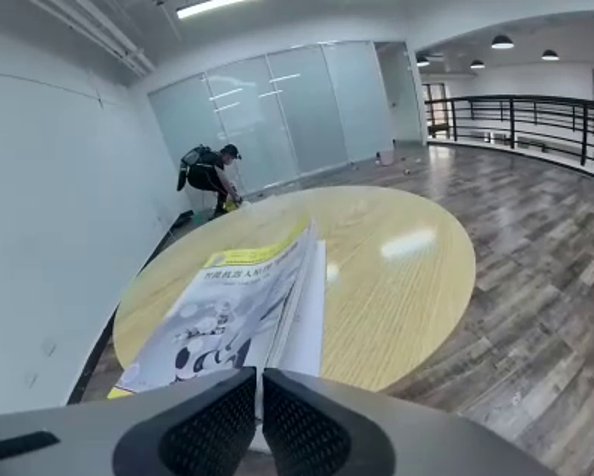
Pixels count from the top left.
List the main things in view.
Table, books, person, glass panels, railing, ceiling lights, wood-look floor, gripper
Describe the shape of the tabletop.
The tabletop is round.
Give me the direct distance from the spot @ (224, 310) to the surface at (69, 147). Give it in meters. Leave out the unit.
2.41
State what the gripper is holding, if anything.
Nothing that can be seen
